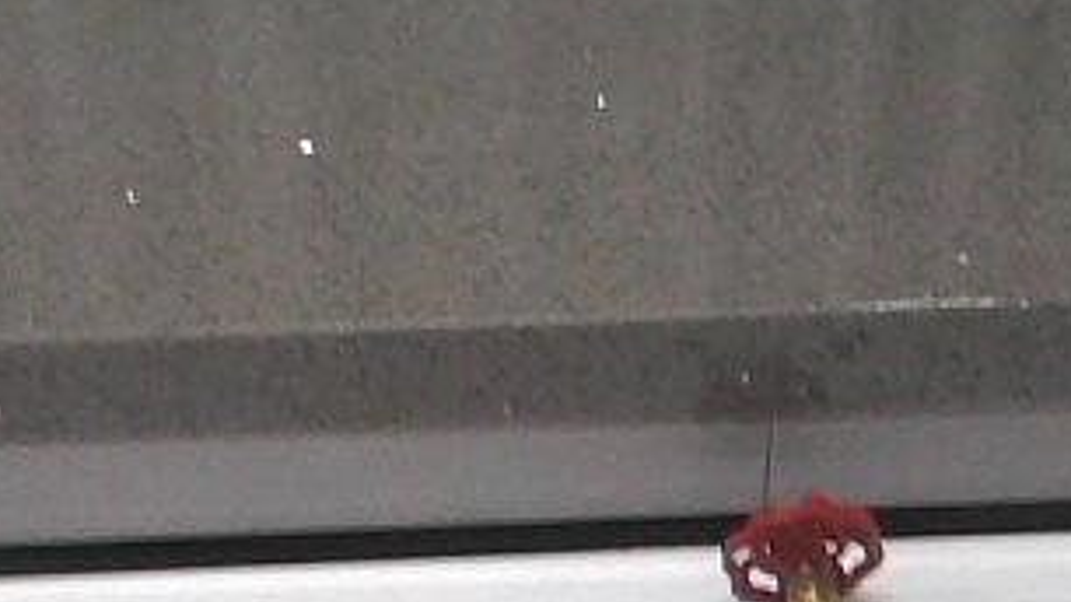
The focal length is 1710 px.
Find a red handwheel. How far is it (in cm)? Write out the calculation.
Location: (799, 537)
Endpoints: (724, 564), (879, 533)
Span in pixels = sqrt((879 - 724)^2 + (564 - 533)^2) = 158 px
Physical span ≈ 5.2 cm
Depth = focal length * physical span / span in pixels = 1710 * 5.2 / 158 = 56.3 cm
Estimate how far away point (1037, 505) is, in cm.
60.7
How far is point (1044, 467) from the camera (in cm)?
59.7
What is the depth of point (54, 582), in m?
0.60
